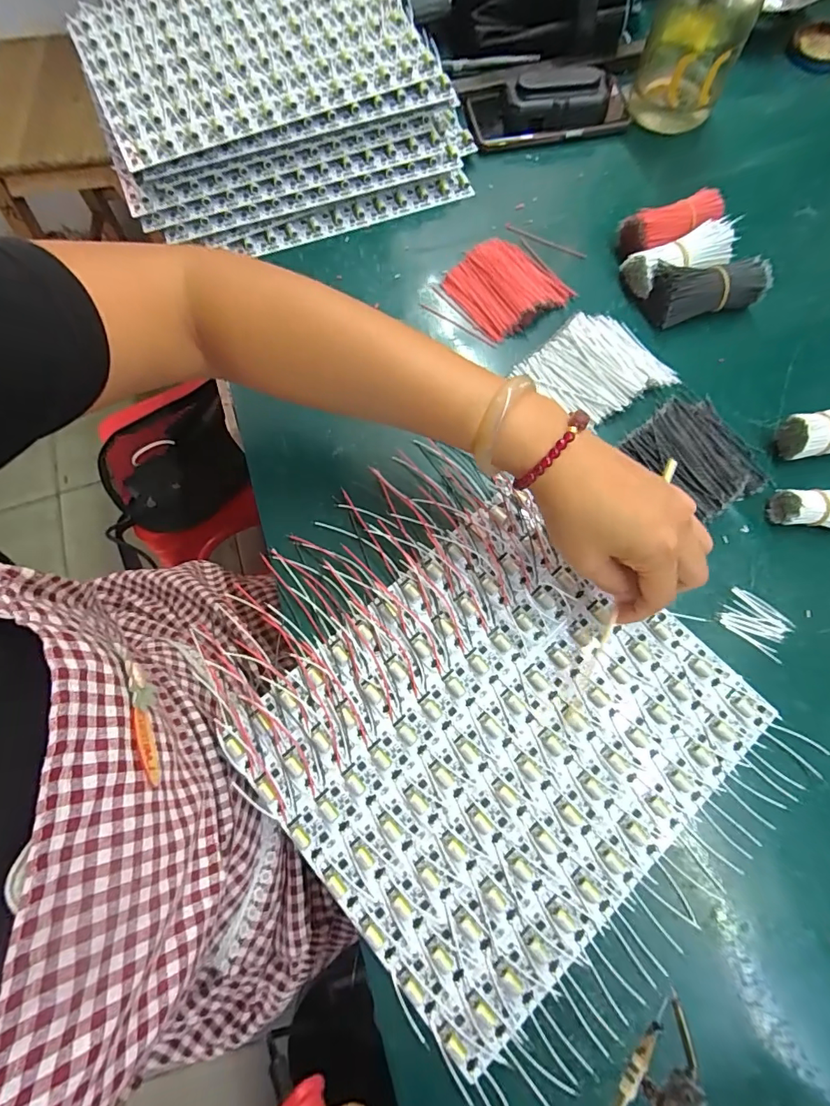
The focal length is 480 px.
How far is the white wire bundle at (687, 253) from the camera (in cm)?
42.4
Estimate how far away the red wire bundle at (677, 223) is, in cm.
43.8
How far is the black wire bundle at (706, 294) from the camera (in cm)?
41.6
